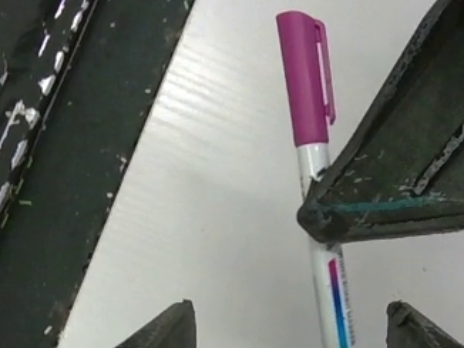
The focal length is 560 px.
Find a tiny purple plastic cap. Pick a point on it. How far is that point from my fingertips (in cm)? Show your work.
Where the fingertips would meet: at (290, 311), depth ≈ 14.9 cm
Tiny purple plastic cap: at (302, 33), depth ≈ 16.7 cm
Forward = object depth - fingertip depth = 16.7 - 14.9 = 1.8 cm
Right of the fingertips ≈ 0.3 cm
Down from the fingertips ≈ -8.1 cm
Total distance = √(forward² + right² + down²) = √(1.8² + 0.3² + (-8.1)²) = 8.3 cm
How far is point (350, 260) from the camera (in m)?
0.303
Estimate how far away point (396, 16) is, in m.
0.312
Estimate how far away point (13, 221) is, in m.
0.259
